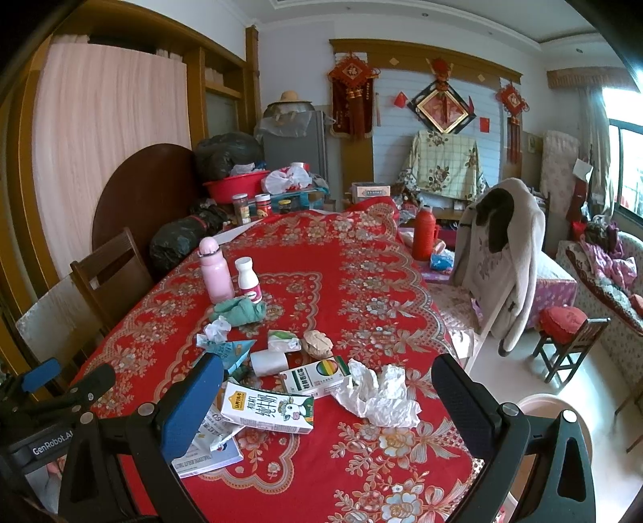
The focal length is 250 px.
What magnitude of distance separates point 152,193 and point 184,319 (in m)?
1.103

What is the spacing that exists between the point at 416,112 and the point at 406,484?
10.315 feet

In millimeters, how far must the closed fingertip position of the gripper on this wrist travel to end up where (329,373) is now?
253

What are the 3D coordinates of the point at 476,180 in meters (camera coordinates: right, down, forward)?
(1.835, -1.261, 2.363)

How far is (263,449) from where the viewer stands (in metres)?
0.279

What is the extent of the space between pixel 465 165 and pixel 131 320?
10.618 feet

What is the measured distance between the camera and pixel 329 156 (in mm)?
2571

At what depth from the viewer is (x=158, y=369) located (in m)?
0.400

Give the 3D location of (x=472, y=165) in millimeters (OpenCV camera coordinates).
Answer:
(1772, -1435, 2309)

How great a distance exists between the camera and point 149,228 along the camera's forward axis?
3.780 feet

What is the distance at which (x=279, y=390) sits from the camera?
1.206 ft

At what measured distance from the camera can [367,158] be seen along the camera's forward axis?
99.96 inches

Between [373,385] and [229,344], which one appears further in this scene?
[229,344]

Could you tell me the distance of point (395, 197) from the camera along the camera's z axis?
2.554 m

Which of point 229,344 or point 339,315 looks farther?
point 339,315

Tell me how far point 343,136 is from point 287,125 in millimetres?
925

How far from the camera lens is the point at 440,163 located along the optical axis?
237.4 cm

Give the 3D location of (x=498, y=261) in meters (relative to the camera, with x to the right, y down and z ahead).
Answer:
(0.643, -0.091, 0.740)

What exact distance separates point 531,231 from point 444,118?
2559mm

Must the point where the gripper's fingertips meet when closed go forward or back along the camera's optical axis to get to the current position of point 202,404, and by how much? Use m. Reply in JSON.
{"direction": "back", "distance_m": 0.043}

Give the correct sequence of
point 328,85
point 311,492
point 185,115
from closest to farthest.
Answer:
point 311,492 < point 185,115 < point 328,85

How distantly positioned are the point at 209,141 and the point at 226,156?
0.895ft

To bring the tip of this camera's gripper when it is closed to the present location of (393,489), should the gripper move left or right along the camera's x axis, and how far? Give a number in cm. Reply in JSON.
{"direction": "right", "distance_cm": 8.4}

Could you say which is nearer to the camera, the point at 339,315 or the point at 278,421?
the point at 278,421

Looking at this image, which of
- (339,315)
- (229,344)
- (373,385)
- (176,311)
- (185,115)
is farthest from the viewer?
(185,115)

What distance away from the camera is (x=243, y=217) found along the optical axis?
1047 mm

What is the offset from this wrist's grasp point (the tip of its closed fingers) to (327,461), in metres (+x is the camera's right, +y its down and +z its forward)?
(0.004, 0.188, 0.132)
